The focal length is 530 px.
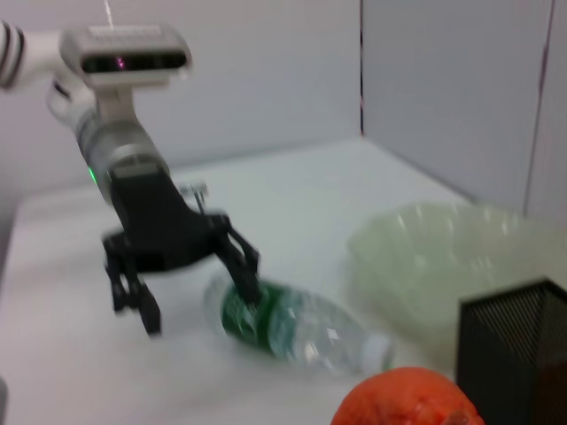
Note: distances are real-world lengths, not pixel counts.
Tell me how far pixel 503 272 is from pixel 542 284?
0.633 feet

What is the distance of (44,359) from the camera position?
498 mm

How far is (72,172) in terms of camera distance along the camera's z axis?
2.856 ft

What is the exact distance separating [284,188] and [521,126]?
1.115 ft

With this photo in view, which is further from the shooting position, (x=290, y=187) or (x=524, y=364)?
(x=290, y=187)

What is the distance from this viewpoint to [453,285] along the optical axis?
554mm

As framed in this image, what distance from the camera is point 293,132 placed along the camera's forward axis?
96.1 centimetres

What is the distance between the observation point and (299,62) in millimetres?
909

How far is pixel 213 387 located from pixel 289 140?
587mm

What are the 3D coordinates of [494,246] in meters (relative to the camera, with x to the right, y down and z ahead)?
(0.217, 0.035, 0.572)

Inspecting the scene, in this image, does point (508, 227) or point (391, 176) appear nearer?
point (508, 227)

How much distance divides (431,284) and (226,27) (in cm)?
53.4

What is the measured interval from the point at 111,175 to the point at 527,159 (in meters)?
0.461

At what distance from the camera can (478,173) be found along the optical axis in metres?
0.706

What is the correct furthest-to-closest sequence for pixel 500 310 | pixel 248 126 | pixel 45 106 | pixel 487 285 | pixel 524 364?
pixel 248 126 → pixel 45 106 → pixel 487 285 → pixel 500 310 → pixel 524 364

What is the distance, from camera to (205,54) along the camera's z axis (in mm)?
863

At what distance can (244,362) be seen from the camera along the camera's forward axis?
0.476m

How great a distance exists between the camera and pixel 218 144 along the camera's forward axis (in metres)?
0.935

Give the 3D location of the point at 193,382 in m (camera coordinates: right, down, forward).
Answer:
(-0.082, 0.143, 0.459)

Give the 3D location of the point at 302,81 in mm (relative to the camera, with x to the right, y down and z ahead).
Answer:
(22, -229, 924)

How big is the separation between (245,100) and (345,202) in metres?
0.282

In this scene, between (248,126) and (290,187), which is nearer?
(290,187)

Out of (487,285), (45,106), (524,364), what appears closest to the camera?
(524,364)
